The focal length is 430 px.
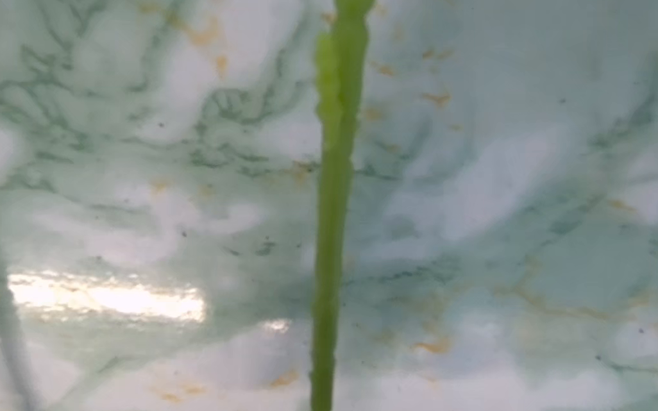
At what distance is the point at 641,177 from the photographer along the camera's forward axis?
103mm

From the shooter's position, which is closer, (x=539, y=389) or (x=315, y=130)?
(x=315, y=130)

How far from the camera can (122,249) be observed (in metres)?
0.094

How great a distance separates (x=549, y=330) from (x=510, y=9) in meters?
0.074

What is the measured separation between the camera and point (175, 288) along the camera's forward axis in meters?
0.098

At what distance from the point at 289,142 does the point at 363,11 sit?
0.028 m

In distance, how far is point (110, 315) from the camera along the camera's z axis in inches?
3.87

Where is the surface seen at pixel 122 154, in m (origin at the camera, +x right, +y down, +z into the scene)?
(-0.043, -0.010, 0.087)

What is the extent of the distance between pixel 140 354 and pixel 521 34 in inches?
4.26

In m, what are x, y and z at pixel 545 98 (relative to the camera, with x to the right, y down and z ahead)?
(0.045, -0.021, 0.094)

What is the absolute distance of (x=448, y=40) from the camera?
8.8cm

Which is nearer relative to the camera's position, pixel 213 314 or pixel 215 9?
pixel 215 9

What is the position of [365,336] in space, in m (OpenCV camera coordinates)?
(0.009, 0.031, 0.108)

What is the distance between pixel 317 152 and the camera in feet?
0.302

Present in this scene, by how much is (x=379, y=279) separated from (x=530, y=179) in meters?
0.039

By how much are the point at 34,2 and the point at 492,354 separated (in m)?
0.126

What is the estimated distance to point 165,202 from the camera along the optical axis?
92 mm

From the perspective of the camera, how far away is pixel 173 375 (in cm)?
10.6

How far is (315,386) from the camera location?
11.2cm

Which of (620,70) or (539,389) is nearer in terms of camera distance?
(620,70)

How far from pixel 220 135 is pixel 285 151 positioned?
0.014 meters
